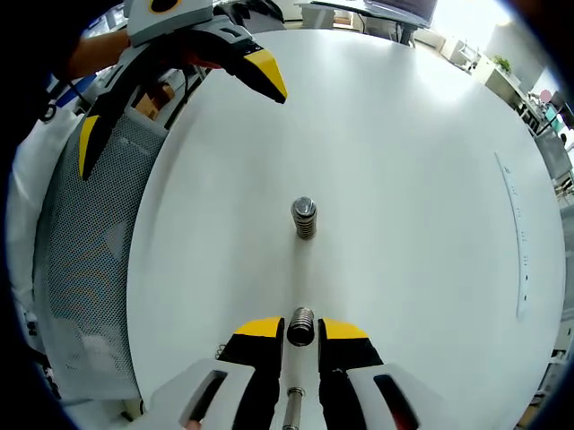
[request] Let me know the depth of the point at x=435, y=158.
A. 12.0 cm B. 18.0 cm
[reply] B.
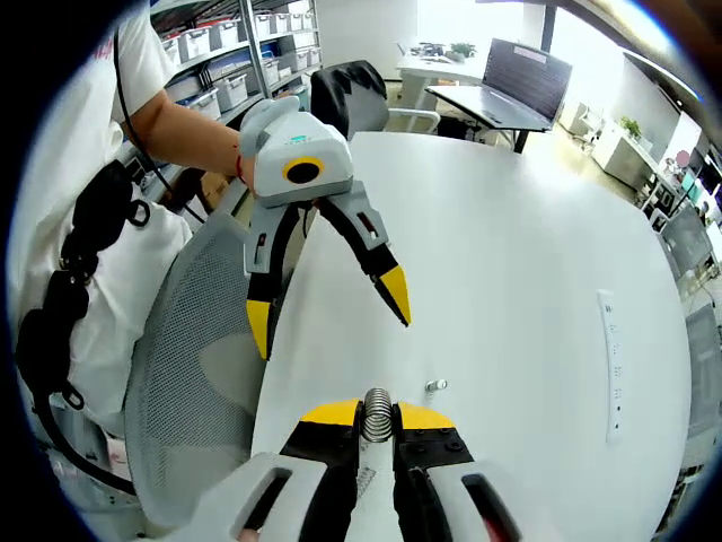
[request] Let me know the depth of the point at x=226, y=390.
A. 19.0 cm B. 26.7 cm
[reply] B.
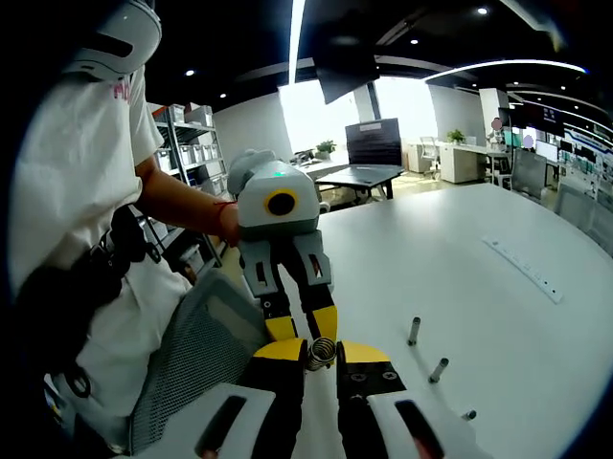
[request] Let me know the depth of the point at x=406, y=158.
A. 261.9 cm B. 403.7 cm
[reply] B.
